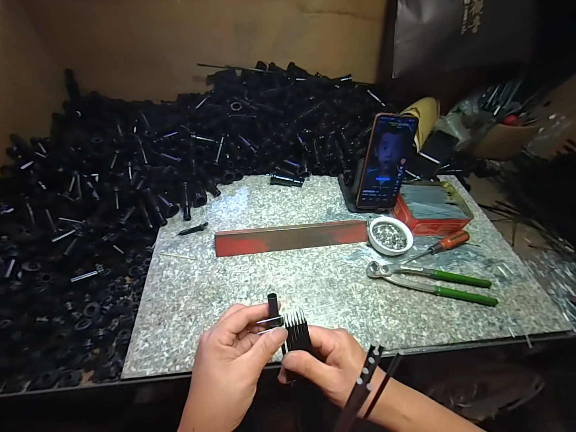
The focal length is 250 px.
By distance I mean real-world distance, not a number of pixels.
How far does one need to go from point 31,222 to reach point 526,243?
0.920m

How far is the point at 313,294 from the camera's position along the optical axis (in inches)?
15.10

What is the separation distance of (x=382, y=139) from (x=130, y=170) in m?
0.449

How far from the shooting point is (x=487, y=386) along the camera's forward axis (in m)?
0.742

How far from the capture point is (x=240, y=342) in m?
0.280

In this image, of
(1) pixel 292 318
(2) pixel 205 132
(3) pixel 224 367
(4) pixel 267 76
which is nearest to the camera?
(3) pixel 224 367

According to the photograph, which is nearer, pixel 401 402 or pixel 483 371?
pixel 401 402

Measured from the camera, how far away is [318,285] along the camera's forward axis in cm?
39.4

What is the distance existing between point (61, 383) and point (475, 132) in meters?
0.924

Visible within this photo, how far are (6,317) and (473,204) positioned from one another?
812mm

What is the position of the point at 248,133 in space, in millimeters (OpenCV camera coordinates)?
(-86, -177, 543)

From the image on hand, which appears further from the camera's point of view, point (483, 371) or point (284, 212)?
point (483, 371)

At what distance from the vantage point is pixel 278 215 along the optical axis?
479 millimetres

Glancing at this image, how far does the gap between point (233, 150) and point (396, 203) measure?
0.344m

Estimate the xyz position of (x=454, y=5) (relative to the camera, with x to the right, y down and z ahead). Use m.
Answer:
(0.319, -0.404, 0.485)

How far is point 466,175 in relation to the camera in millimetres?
659

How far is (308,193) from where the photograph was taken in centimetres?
52.5

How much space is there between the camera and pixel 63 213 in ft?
1.379

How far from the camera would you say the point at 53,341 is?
1.034ft

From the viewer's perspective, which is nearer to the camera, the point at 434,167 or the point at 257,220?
the point at 257,220

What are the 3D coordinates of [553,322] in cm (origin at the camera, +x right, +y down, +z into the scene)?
(41.4, 16.5, 39.5)

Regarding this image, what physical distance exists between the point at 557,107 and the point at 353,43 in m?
0.625

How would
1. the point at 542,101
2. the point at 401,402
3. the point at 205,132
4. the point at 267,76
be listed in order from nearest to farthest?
1. the point at 401,402
2. the point at 205,132
3. the point at 267,76
4. the point at 542,101
